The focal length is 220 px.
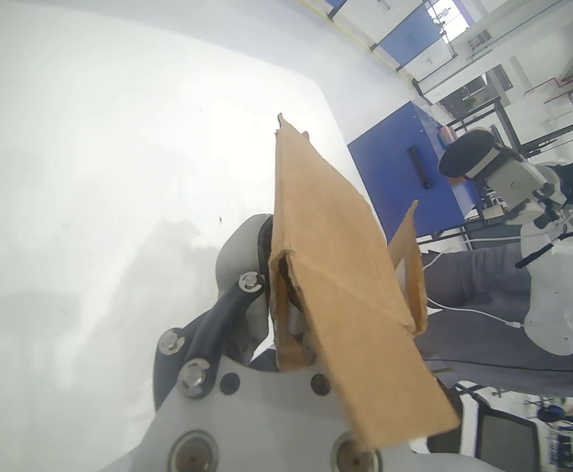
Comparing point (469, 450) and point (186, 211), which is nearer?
point (186, 211)

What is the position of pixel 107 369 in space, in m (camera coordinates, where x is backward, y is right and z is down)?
(-0.208, -0.176, 0.138)

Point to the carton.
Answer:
(340, 286)

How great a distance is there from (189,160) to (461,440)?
185.4 cm

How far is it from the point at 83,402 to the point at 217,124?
428 mm

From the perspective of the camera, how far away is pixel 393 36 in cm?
353.7

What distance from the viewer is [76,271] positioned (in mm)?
216

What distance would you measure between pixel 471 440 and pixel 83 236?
198.9 cm

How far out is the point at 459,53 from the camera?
4.117m

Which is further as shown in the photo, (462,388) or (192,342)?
(462,388)

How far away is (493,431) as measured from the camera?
41.33 inches

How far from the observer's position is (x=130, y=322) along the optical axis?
23.2 cm

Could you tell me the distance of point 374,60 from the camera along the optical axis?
3.741m

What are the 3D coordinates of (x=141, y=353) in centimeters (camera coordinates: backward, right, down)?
(-23.0, -15.2, 13.1)

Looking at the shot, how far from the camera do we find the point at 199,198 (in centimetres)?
32.8

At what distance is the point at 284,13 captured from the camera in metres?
2.212

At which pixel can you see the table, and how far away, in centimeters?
(134,134), 29.4 centimeters

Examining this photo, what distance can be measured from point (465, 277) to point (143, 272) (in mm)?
916

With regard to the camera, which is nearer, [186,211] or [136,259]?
[136,259]
